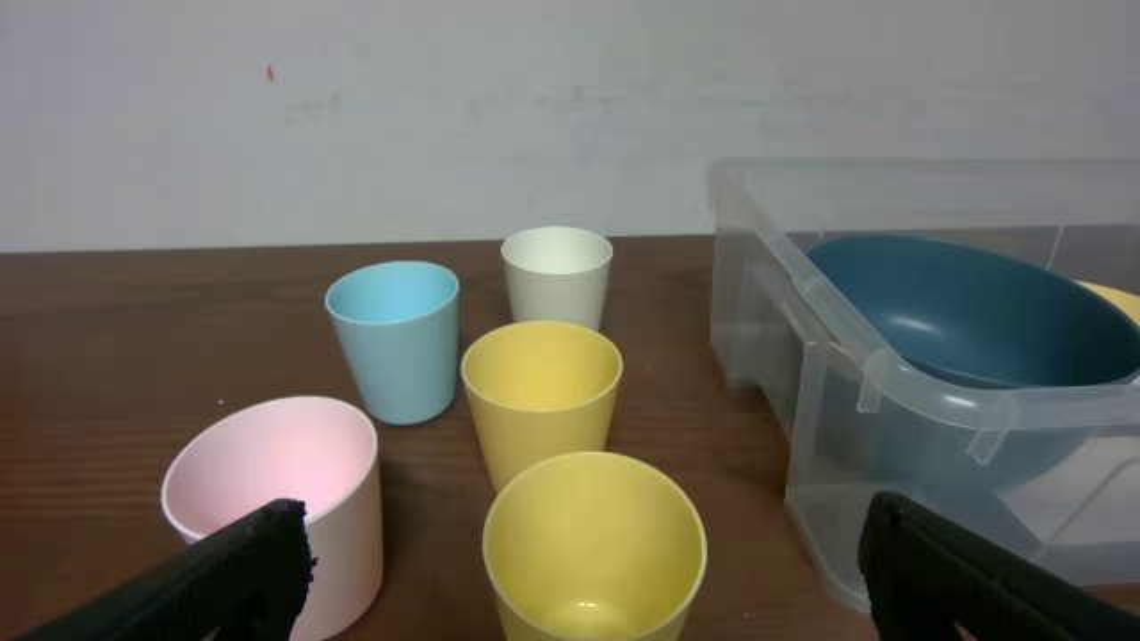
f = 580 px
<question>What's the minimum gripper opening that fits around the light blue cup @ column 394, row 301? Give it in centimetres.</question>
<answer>6.6cm</answer>
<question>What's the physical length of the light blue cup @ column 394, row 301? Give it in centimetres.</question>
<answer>9.9cm</answer>
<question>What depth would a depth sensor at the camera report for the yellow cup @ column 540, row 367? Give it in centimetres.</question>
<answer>31.8cm</answer>
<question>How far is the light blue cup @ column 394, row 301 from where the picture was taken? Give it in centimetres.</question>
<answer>36.5cm</answer>
